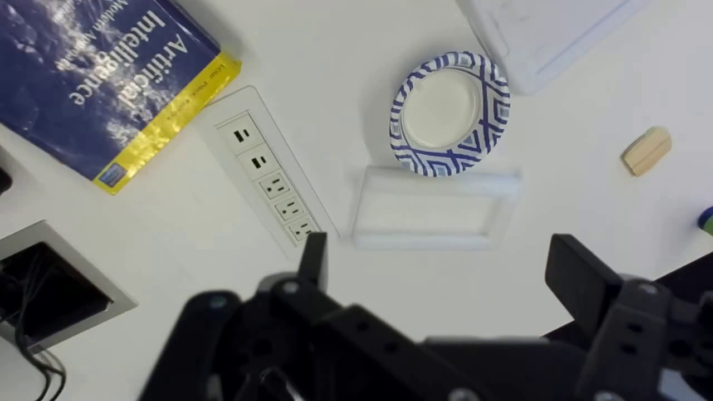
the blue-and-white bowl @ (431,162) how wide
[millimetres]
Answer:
roughly 147 millimetres
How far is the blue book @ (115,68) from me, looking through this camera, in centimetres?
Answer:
roughly 35.7 centimetres
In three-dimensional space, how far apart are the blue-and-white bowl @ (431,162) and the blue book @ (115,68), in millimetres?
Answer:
roughly 346 millimetres
